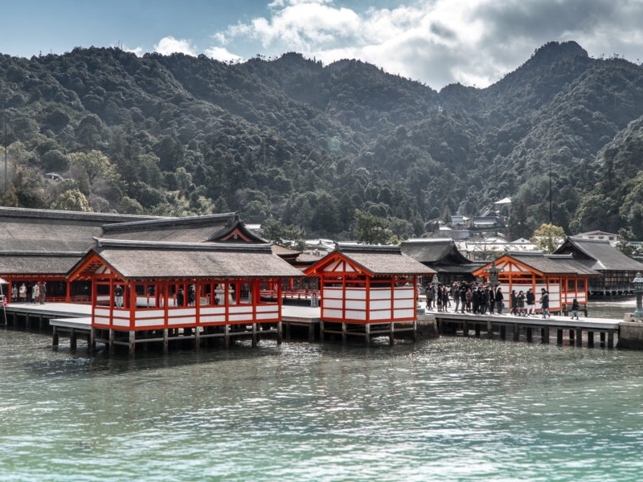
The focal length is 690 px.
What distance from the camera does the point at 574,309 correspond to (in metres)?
33.8

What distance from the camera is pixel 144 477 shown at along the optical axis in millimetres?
13105

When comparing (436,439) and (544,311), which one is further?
(544,311)

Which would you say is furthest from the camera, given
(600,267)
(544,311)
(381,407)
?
(600,267)

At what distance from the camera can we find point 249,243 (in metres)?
51.0

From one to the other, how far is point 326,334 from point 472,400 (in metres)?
15.9

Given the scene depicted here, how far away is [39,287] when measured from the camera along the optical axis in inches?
1822

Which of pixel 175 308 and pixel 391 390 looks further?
pixel 175 308

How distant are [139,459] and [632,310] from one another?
159ft

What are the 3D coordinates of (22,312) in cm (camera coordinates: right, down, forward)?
(-1767, 426, 4098)

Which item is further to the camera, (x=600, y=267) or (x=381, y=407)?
(x=600, y=267)

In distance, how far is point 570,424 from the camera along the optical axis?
16811 mm

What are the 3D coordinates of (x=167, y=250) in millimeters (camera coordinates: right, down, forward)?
(-6585, 398, 29506)

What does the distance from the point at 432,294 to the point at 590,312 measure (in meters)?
16.6

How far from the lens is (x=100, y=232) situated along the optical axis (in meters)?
56.0

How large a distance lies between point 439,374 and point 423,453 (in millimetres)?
10133

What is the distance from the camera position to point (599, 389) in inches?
841

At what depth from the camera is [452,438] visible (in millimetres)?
15666

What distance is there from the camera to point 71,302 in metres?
48.6

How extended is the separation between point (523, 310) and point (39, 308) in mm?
28037

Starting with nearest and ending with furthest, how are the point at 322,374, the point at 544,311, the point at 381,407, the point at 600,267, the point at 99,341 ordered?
the point at 381,407, the point at 322,374, the point at 99,341, the point at 544,311, the point at 600,267

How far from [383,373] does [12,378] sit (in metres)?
12.8

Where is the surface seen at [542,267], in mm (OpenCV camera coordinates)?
(13312, 1627, 41102)
